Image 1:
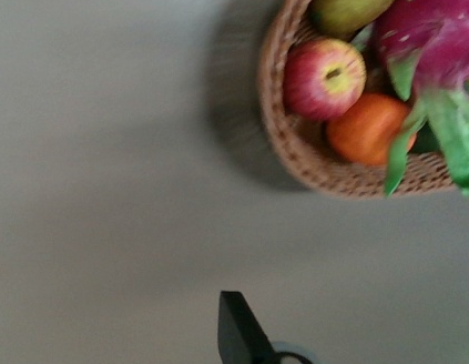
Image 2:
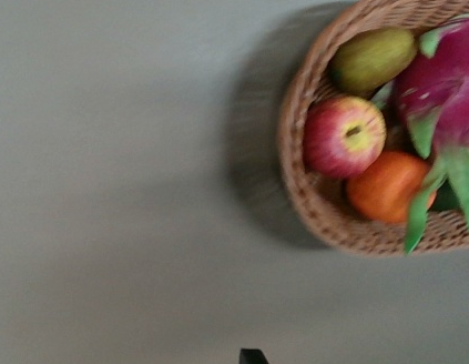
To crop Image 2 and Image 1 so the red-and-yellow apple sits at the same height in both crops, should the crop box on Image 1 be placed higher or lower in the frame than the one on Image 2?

Higher

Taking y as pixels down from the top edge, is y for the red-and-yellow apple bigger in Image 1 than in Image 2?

No

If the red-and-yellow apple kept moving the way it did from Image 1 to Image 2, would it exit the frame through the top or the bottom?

The bottom

